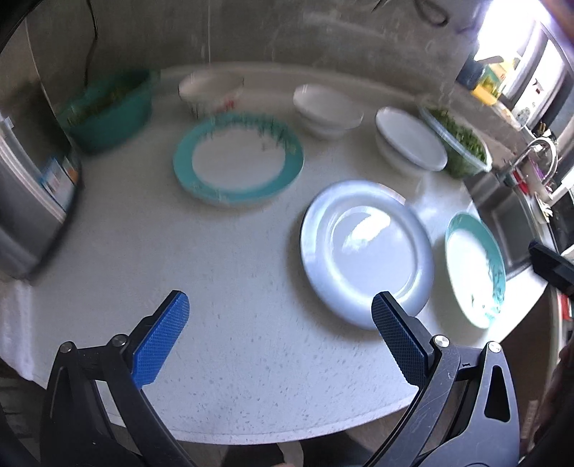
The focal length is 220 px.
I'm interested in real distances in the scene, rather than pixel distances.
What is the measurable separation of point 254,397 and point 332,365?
9.5cm

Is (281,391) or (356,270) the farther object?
(356,270)

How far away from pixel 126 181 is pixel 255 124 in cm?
23.4

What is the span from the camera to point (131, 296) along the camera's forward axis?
0.21 meters

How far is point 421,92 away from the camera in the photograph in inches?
15.32

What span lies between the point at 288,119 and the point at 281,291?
0.994 feet

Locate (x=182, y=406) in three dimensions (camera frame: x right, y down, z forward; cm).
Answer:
(-11.4, 19.2, 17.1)

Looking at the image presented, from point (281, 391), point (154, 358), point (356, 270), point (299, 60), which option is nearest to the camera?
point (154, 358)

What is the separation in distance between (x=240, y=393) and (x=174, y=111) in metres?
0.48

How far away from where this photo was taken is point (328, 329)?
9.26 inches

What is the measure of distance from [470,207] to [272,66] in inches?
20.42

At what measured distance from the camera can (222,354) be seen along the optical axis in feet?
0.68

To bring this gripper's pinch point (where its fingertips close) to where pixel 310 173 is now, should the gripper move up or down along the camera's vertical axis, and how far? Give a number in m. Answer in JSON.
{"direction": "up", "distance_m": 0.126}

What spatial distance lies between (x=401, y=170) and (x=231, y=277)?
328 millimetres

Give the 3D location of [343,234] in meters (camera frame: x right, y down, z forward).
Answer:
(0.079, 0.000, 0.288)

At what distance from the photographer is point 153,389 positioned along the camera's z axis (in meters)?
0.17

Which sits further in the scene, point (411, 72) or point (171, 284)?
point (411, 72)

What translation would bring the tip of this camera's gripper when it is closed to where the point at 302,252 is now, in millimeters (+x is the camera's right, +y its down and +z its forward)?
(20, -14, 127)

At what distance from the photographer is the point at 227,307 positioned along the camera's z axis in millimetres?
231

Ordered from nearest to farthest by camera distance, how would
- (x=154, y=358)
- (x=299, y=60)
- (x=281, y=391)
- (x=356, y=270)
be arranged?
(x=154, y=358)
(x=281, y=391)
(x=356, y=270)
(x=299, y=60)

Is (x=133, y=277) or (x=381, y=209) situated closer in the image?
(x=133, y=277)

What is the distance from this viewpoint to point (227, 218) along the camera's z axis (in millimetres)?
276

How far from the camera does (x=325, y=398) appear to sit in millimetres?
199

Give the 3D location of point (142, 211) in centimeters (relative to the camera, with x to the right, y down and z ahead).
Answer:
(-19.9, -3.2, 26.2)

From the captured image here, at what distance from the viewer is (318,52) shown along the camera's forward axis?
0.32 meters

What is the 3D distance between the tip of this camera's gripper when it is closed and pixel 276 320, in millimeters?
120

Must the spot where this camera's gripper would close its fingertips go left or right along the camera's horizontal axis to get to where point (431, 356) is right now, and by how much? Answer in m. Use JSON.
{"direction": "right", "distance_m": 0.052}
